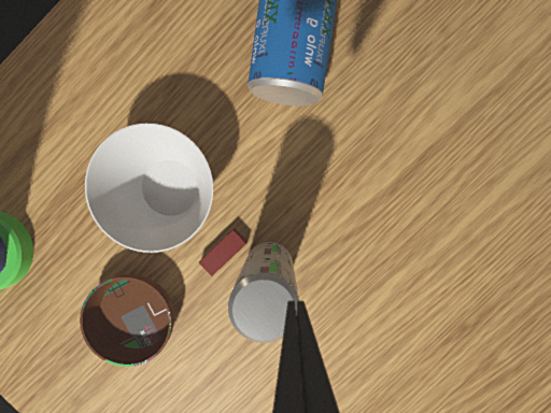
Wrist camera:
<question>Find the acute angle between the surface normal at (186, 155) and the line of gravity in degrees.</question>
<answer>64 degrees.</answer>
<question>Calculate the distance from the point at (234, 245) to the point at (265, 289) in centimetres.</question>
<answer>12.6 cm.</answer>
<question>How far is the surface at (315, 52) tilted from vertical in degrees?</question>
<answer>51 degrees.</answer>
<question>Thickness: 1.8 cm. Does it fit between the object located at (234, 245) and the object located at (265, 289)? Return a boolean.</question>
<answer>False</answer>
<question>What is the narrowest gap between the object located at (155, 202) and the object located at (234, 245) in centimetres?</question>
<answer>3.9 cm.</answer>
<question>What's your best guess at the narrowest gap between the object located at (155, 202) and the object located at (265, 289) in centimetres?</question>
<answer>5.4 cm.</answer>
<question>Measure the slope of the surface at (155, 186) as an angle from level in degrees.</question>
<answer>0 degrees.</answer>
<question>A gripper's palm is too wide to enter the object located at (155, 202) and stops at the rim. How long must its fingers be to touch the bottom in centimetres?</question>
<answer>5.8 cm.</answer>
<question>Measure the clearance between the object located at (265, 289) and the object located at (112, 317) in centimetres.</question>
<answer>8.7 cm.</answer>
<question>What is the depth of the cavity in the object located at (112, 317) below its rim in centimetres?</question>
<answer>2.4 cm.</answer>
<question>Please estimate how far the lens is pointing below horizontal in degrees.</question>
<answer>86 degrees.</answer>
